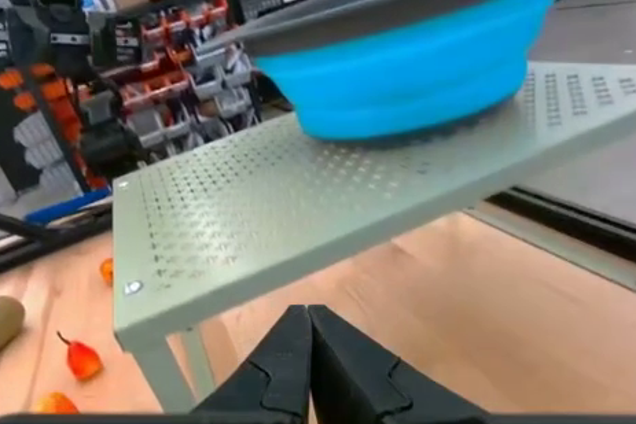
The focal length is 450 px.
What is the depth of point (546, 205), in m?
0.395
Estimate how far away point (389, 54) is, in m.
0.209
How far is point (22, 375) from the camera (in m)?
0.439
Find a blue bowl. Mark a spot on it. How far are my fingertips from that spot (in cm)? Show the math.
Where the fingertips would meet: at (304, 322), depth ≈ 10.9 cm
Blue bowl: at (394, 81), depth ≈ 22.1 cm
Ahead = object depth - fingertip depth = 22.1 - 10.9 = 11.2 cm
Right of the fingertips ≈ 5.6 cm
Down from the fingertips ≈ -10.1 cm
Total distance = √(ahead² + right² + down²) = √(11.2² + 5.6² + (-10.1)²) = 16.1 cm
